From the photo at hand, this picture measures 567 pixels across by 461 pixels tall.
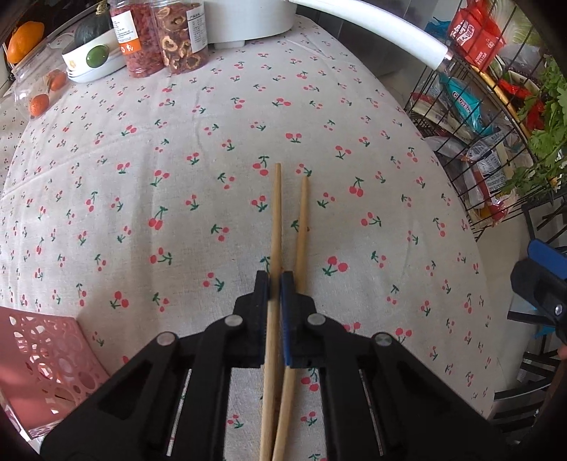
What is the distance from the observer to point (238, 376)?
0.350 feet

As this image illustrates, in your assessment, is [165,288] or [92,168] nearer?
[165,288]

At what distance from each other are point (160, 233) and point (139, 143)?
9.2cm

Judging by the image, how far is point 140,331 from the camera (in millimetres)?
110

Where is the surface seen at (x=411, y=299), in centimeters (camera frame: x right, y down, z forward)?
(10.1, 5.6, 13.0)

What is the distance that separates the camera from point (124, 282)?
12.0 cm

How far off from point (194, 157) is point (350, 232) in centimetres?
12.9

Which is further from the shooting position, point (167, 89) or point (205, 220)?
point (167, 89)

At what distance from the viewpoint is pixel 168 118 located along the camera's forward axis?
0.17 metres

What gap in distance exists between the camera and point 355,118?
0.618ft

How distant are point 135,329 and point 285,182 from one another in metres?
0.15

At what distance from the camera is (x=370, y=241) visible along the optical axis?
14.5cm

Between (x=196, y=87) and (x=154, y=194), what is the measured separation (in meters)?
0.13

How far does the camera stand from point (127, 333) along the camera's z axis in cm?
10.7

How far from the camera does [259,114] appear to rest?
0.583 feet

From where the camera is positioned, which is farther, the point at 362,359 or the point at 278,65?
the point at 278,65

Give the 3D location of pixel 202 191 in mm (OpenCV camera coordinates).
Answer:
(-51, -23, 148)
